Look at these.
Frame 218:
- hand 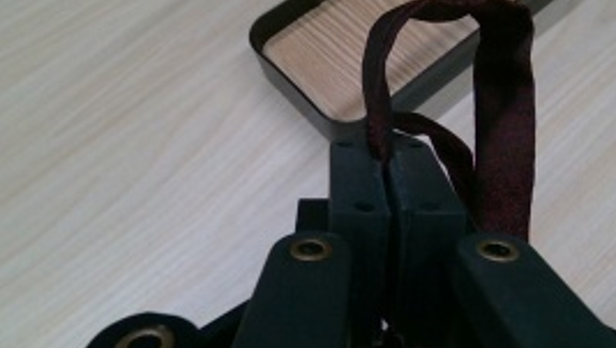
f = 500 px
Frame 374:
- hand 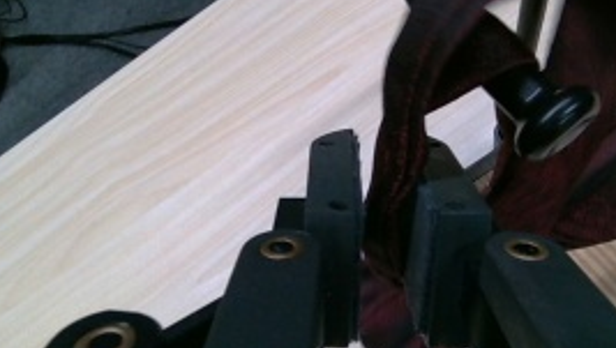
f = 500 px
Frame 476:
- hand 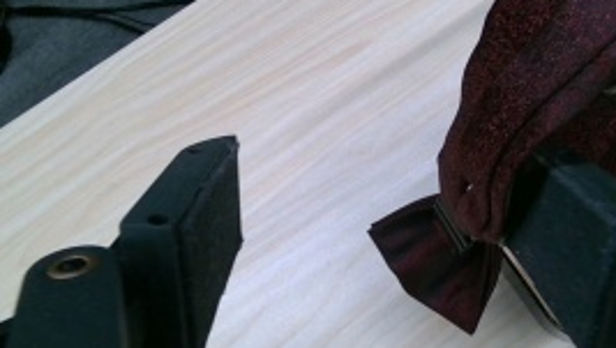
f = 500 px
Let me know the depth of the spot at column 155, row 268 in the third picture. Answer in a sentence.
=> The z-distance from the camera to the spot at column 155, row 268 in the third picture is 7.9 centimetres.
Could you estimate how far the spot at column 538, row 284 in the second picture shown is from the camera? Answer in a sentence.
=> The range from the camera to the spot at column 538, row 284 in the second picture shown is 6.4 centimetres.
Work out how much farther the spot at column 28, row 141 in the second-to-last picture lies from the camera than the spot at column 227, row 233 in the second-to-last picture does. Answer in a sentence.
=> The range offset of the spot at column 28, row 141 in the second-to-last picture beyond the spot at column 227, row 233 in the second-to-last picture is 7.9 centimetres.
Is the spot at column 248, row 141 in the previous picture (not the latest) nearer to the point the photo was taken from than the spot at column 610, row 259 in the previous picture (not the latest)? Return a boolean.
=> false
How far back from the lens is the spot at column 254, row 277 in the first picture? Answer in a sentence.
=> The camera is separated from the spot at column 254, row 277 in the first picture by 26.1 centimetres.
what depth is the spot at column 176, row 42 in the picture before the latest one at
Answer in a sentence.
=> Judging by eye, the spot at column 176, row 42 in the picture before the latest one is 36.4 centimetres from the camera.
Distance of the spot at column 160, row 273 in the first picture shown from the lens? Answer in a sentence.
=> From where the picture was taken, the spot at column 160, row 273 in the first picture shown is about 27.2 centimetres away.
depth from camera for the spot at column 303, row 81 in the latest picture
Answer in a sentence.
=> The depth of the spot at column 303, row 81 in the latest picture is 31.6 centimetres.
